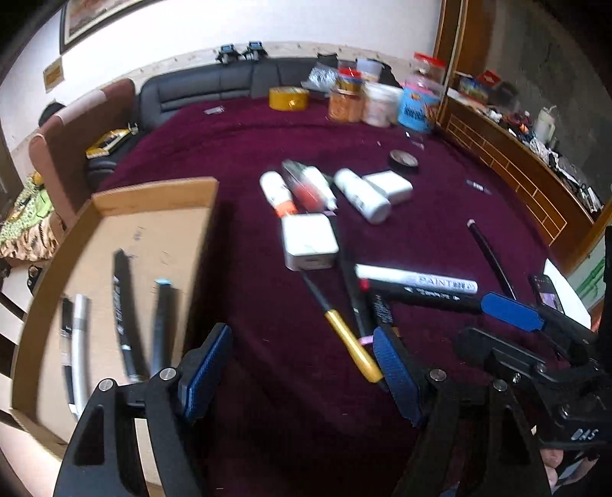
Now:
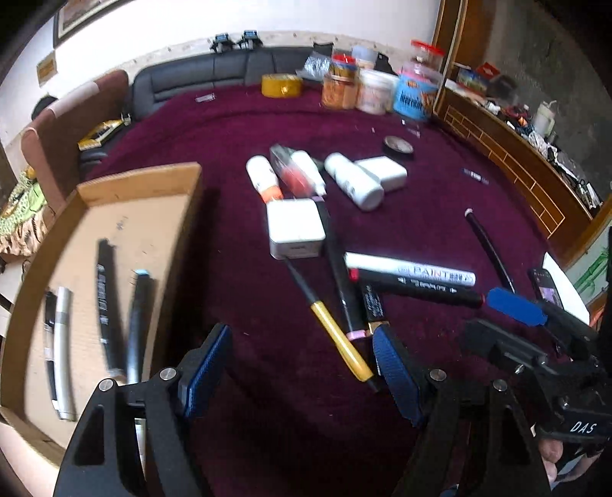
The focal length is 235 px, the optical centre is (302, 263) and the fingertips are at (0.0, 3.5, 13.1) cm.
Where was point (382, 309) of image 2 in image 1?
[391, 316]
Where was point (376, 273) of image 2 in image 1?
[385, 283]
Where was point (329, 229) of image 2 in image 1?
[341, 242]
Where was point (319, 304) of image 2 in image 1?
[333, 313]
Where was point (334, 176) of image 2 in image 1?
[344, 191]
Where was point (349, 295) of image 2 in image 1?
[360, 304]
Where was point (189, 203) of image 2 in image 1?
[209, 217]
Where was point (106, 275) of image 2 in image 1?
[120, 286]
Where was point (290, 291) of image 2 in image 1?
[305, 301]
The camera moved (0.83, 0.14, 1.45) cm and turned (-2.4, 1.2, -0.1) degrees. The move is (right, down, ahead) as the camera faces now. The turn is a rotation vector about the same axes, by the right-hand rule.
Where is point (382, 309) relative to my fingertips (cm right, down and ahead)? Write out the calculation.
Same point in image 1: (391, 316)
Lens distortion: small
With the camera's turn undone = (391, 316) rotated by (2.4, -1.2, 0.1) degrees = (385, 306)
Parallax in x = 385 − 382 = 3 px, too small to triangulate
Depth by eye ≈ 16.8 cm
Right of the camera ≈ 6.0 cm
Down from the camera ≈ 3.4 cm
Offset = (right, down, depth) − fingertips = (6.0, 3.4, 16.8) − (0.0, 3.5, 13.1) = (6.0, -0.1, 3.7) cm
Between the fingers? no
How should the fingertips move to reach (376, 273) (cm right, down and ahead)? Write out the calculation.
Same point in image 1: (385, 283)
Lens distortion: small
With the camera's turn undone = (385, 283) rotated by (2.4, -1.2, 0.1) degrees = (379, 273)
Parallax in x = 379 − 376 = 3 px, too small to triangulate
Depth by eye ≈ 19.0 cm
Right of the camera ≈ 6.2 cm
Down from the camera ≈ 0.8 cm
Offset = (right, down, depth) − fingertips = (6.2, 0.8, 19.0) − (0.0, 3.5, 13.1) = (6.2, -2.7, 5.9) cm
Between the fingers? no
